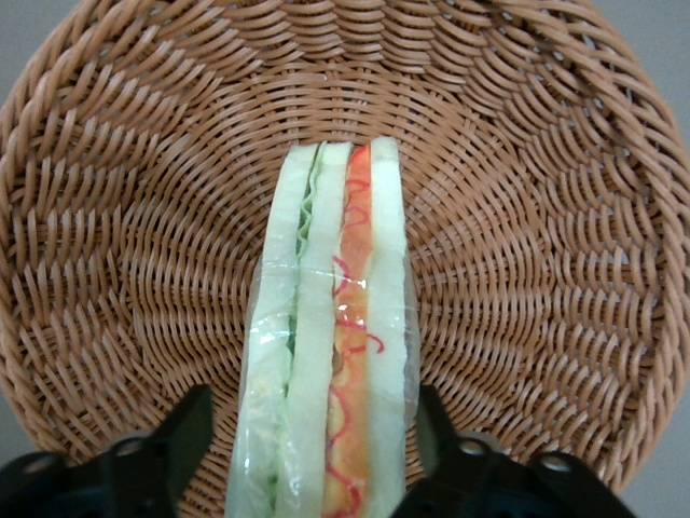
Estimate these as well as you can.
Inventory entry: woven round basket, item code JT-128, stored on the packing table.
Taking 10 inches as the threshold, is the basket near (130, 216) beyond it from the camera? Yes or no?
Answer:
No
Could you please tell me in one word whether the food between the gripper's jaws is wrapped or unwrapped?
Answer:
Wrapped
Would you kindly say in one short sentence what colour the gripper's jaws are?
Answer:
The gripper's jaws are black.
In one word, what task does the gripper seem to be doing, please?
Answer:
Grasping
the surface at (146, 259) further from lens than the sandwich near (329, 357)
Yes or no?
Answer:
Yes
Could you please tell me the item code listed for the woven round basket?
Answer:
Item code JT-128
What depth would a depth sensor at the camera report for the surface at (279, 277), in inches? Number only.
Answer:
5.5
